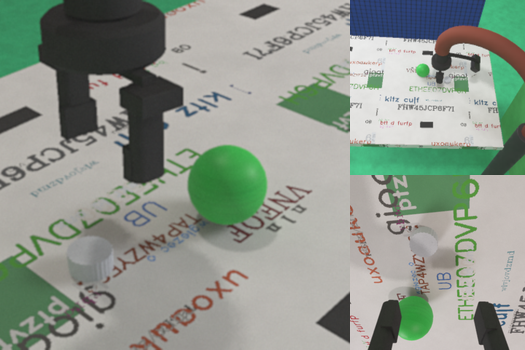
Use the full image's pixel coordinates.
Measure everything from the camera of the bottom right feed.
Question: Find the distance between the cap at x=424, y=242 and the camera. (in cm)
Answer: It's about 15.9 cm away.

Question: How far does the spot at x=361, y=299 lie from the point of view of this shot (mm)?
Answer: It's 243 mm away.

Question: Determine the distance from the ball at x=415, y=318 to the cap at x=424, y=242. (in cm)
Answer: 9.6 cm or so.

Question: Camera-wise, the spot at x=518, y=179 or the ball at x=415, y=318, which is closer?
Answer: the spot at x=518, y=179

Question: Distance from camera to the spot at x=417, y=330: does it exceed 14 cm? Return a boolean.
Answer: True

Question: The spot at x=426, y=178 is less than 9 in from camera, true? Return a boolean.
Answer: True

